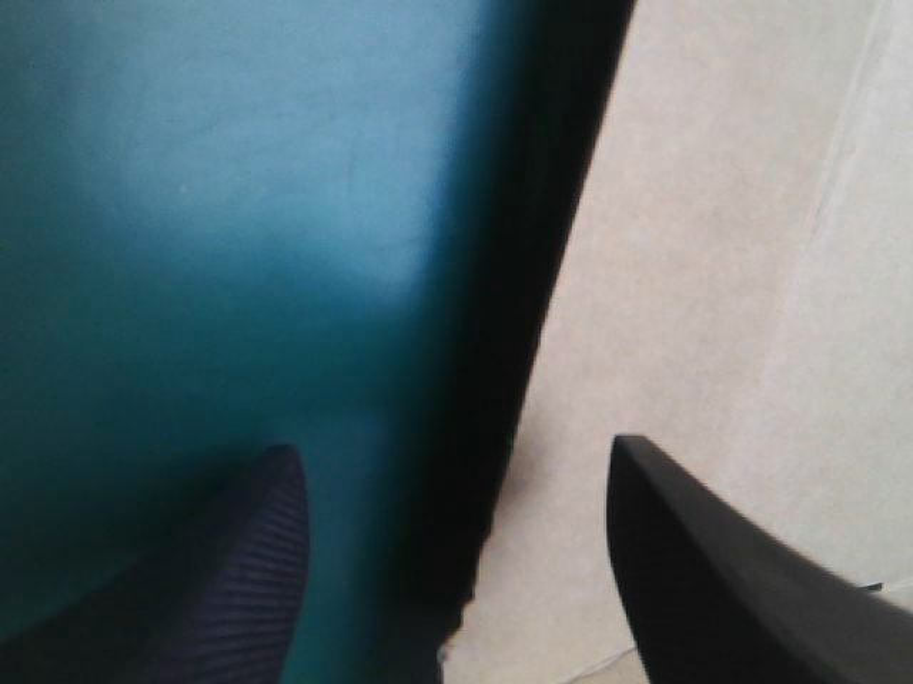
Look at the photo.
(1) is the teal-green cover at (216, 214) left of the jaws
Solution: Yes.
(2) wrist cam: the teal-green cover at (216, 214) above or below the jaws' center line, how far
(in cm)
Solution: up by 4.7
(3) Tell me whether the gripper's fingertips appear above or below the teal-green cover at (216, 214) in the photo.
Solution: Below.
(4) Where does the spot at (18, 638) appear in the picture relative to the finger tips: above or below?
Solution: Below.
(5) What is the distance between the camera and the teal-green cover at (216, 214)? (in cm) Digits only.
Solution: 11.0
